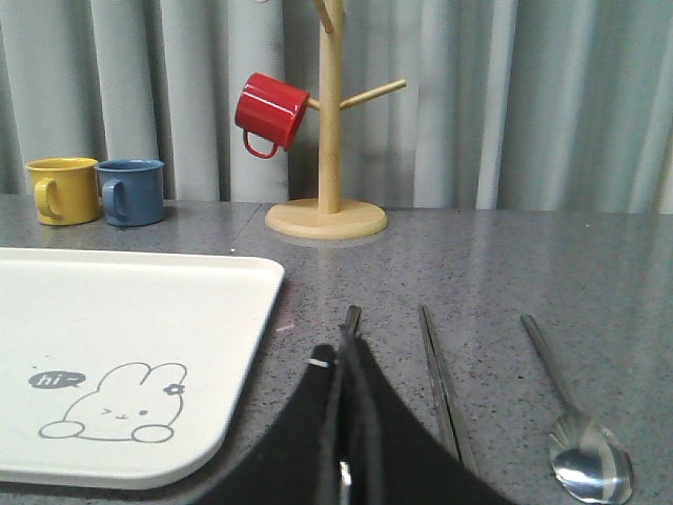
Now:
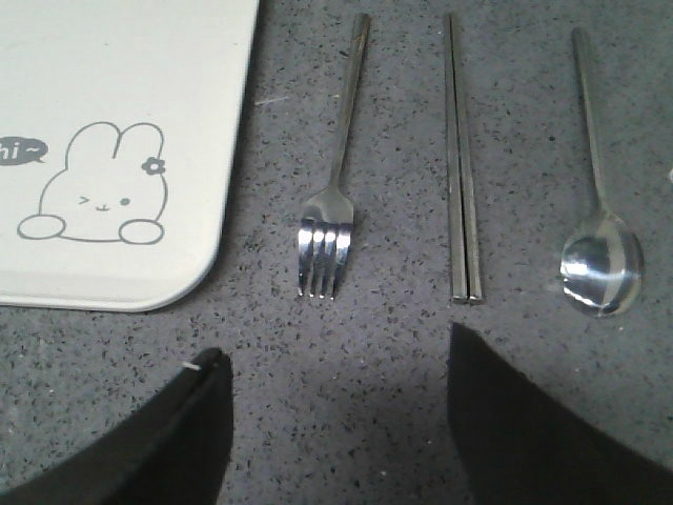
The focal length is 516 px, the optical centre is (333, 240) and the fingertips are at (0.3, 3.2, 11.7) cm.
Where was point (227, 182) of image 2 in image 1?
[236, 398]
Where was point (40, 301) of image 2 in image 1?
[41, 482]
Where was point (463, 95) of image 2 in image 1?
[439, 349]
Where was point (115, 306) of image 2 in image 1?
[112, 488]
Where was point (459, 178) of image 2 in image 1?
[443, 396]
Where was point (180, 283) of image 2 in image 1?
[178, 470]
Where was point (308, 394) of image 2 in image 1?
out of view
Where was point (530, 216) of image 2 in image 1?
[514, 428]
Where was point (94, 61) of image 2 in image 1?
[140, 329]
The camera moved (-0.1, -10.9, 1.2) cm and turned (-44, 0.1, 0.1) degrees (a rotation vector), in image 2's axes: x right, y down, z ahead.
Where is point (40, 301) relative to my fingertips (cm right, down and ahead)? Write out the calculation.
Same point in image 1: (41, 482)
Lens distortion: small
Without the rotation = (41, 482) rotated by (44, -0.1, -0.1) degrees = (53, 64)
Shift in y = 64 - 301 = -237 px
Pixels from centre = 64 - 240 = -176 px
Depth = (focal length * move down - pixels from centre * move ahead) / shift = (516 * (-10.9) - (-176) * 1.2) / (-237) = (-5624.4 - (-211.2)) / (-237) = -5413.2 / (-237) = 22.8 cm
Right of the camera = (x - centre x) * depth / focal length = (40 - 333) * 22.8 / 516 = -12.9 cm
Down from the camera = (y - centre y) * depth / focal length = (301 - 240) * 22.8 / 516 = 2.7 cm
From the fingertips = (right, down, depth) - fingertips = (-12.9, 2.7, 22.8) - (0.3, 3.2, 11.7) = (-13.2, -0.5, 11.1) cm
Between the fingers? no
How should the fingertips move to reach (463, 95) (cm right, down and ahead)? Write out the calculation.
Same point in image 1: (439, 349)
Lens distortion: small
Without the rotation = (439, 349) rotated by (44, -0.1, -0.1) degrees = (454, -84)
Shift in y = -84 - 95 = -179 px
Pixels from centre = -84 - 240 = -324 px
Depth = (focal length * move down - pixels from centre * move ahead) / shift = (516 * (-10.9) - (-324) * 1.2) / (-179) = (-5624.4 - (-388.8)) / (-179) = -5235.6 / (-179) = 29.2 cm
Right of the camera = (x - centre x) * depth / focal length = (463 - 333) * 29.2 / 516 = 7.4 cm
Down from the camera = (y - centre y) * depth / focal length = (95 - 240) * 29.2 / 516 = -8.2 cm
From the fingertips = (right, down, depth) - fingertips = (7.4, -8.2, 29.2) - (0.3, 3.2, 11.7) = (7.1, -11.4, 17.5) cm
Between the fingers? no
